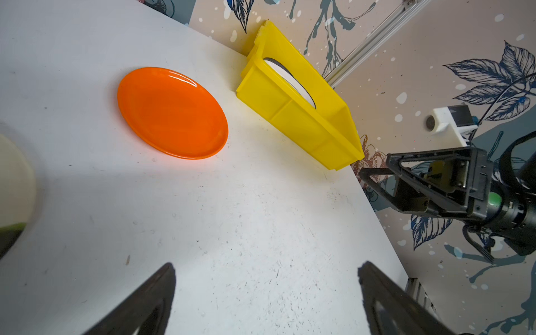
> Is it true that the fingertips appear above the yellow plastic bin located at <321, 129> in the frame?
No
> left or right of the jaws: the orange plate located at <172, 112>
Left
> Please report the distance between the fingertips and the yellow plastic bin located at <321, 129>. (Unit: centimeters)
~39.2 cm
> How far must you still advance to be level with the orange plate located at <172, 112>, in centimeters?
~22.1 cm
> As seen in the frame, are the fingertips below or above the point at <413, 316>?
Above
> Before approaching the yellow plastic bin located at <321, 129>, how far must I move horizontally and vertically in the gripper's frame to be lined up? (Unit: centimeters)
12.9 cm to the right, 4.5 cm down
